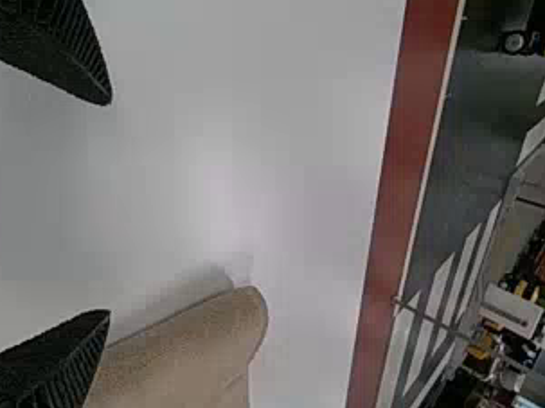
Quick check: how far is the spot at (263, 171) from the spot at (328, 128), in cm? Roughly is fine. Answer in a sentence.
Answer:
The direct distance between the spot at (263, 171) and the spot at (328, 128) works out to 10 cm.
Does the spot at (243, 349) lie beyond 80 cm of the camera? Write 1 for yes and 0 for no.
Answer:
0
Give the 3D distance separating the spot at (29, 195) and the spot at (168, 184). I need it in cm. Roughly is fine. Answer in a sentence.
Answer:
Taking depth into account, the spot at (29, 195) and the spot at (168, 184) are 9 cm apart.
Let me know the depth of the spot at (263, 171). I need it in cm. Roughly is fine. Answer in a sentence.
Answer:
Looking through the camera, the spot at (263, 171) is about 36 cm away.
How far apart are the spot at (434, 26) and the spot at (243, 349) in real space, point to point, in cm? Roughly is fine. Answer in a sentence.
Answer:
A string stretched from the spot at (434, 26) to the spot at (243, 349) would measure 256 cm.
I need to know if the spot at (214, 378) is closer than 50 cm to the camera. Write 1 for yes and 0 for no.
Answer:
1
